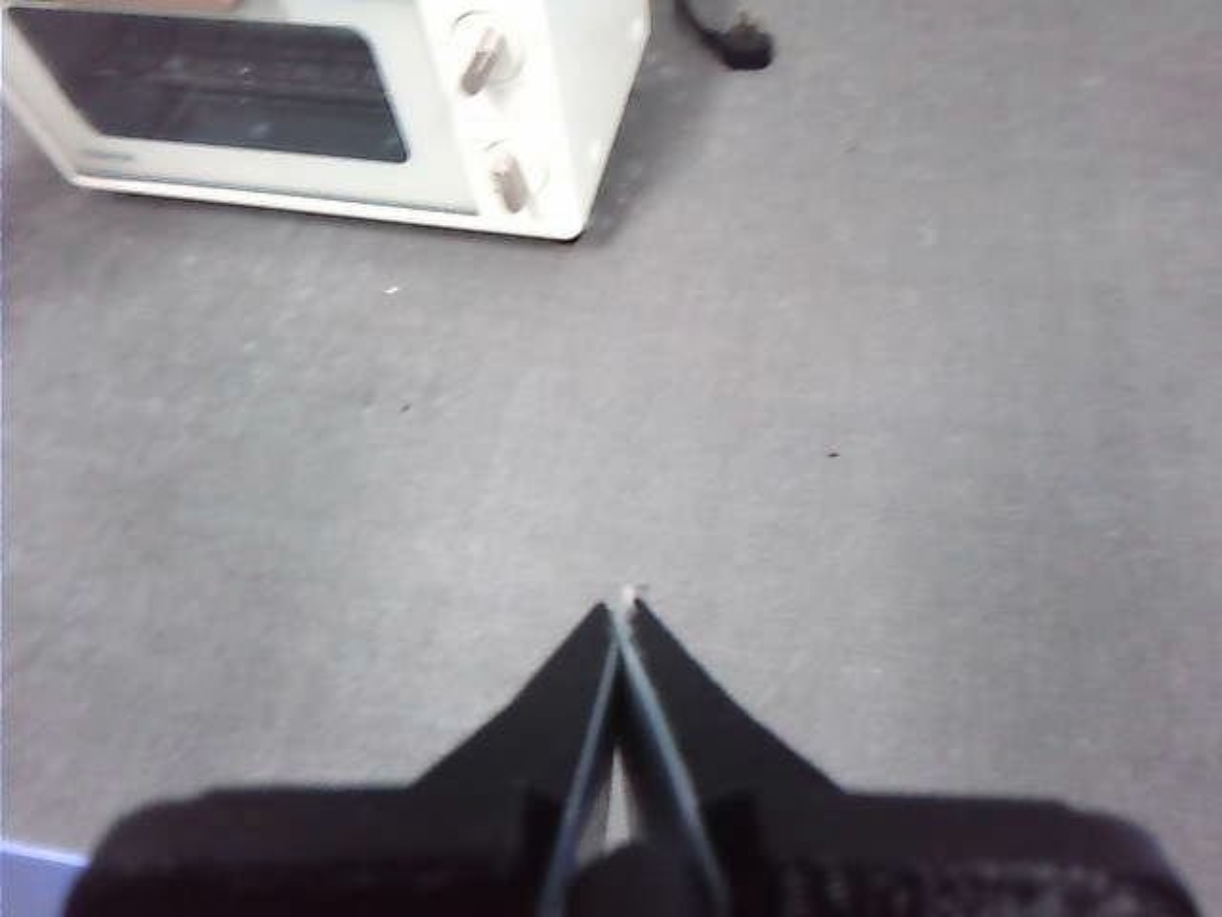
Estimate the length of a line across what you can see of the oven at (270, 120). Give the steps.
True span ≈ 37.9 cm
Endpoints: (18, 120), (621, 120)
Apparent span = 621 − 18 = 603 px
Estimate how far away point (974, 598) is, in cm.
42.2
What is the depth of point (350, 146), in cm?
50.9
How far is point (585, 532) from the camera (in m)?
0.456
